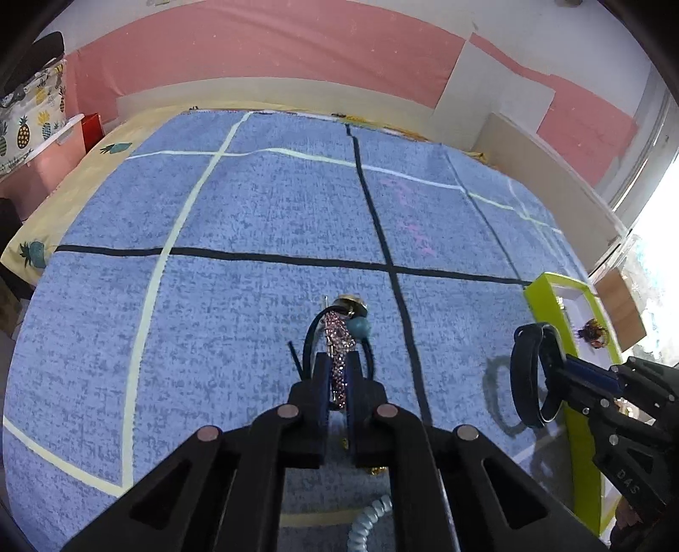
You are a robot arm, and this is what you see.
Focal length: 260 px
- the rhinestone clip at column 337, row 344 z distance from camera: 134 millimeters
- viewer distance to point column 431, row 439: 68 millimeters
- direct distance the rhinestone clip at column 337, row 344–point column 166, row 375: 93 millimeters
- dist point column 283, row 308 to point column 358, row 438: 94 millimeters
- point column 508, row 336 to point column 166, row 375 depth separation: 68 millimeters
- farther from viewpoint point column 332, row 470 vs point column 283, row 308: point column 283, row 308
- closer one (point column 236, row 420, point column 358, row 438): point column 358, row 438
